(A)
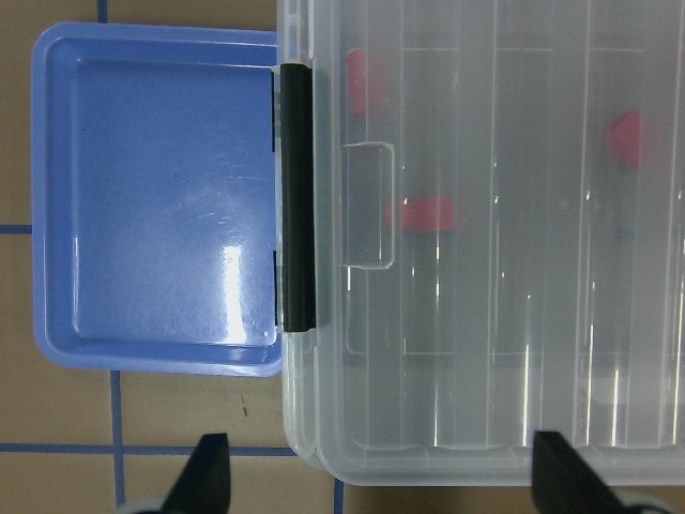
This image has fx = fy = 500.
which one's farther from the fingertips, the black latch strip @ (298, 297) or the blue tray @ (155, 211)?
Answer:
blue tray
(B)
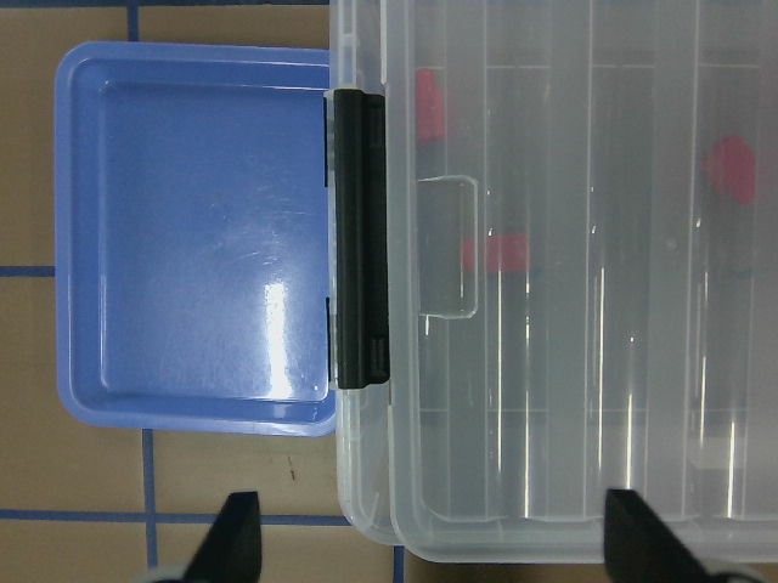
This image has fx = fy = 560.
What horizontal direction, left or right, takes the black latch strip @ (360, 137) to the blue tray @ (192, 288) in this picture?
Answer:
left
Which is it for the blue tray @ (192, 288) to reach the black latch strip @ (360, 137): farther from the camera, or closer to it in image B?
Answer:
closer
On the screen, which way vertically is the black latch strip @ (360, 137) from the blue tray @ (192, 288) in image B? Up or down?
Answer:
up
